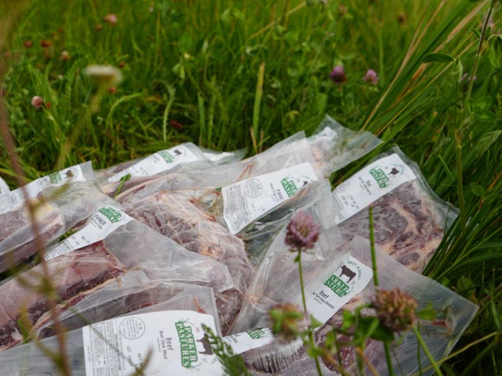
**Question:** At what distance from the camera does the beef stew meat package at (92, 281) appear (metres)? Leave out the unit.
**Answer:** 0.677

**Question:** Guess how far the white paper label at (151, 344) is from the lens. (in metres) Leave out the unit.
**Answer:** 0.603

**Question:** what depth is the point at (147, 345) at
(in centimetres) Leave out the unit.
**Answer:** 60.9

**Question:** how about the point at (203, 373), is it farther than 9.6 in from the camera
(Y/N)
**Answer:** Y

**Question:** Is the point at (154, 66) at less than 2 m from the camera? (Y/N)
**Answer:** Y

